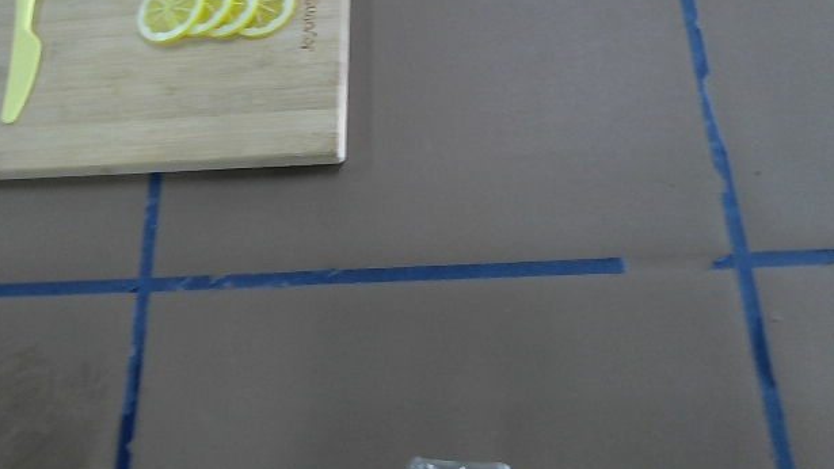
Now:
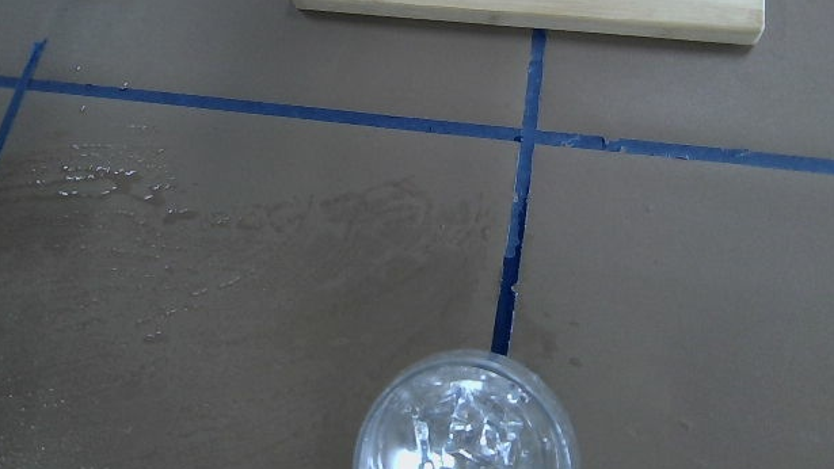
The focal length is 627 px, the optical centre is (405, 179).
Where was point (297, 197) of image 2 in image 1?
out of view
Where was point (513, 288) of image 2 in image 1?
[128, 445]
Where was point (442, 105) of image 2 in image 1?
[66, 265]
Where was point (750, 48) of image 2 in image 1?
[340, 165]
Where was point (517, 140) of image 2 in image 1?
[134, 291]
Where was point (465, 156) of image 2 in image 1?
[87, 315]
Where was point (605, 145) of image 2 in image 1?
[213, 284]
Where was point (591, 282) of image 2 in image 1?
[199, 426]
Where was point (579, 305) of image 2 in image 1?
[188, 452]
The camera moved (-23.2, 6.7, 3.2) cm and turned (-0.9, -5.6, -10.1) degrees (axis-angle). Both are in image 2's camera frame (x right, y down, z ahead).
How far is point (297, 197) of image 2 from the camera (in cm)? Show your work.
In image 1: out of view, so can't triangulate
Estimated depth ≈ 43.3 cm
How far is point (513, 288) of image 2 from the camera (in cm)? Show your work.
In image 1: (128, 445)
Lens distortion: small
With the camera's turn undone = (128, 445) rotated by (0.9, 5.6, 10.1) degrees = (161, 378)
Disparity in x = 161 - 513 = -352 px
Pixels from centre = 161 - 405 = -244 px
Depth = (focal length × move right - pixels from centre × move ahead) / disparity = (627 × (-23.2) - (-244) × 3.2) / (-352) = (-14546.4 - (-780.8)) / (-352) = -13765.6 / (-352) = 39.1 cm
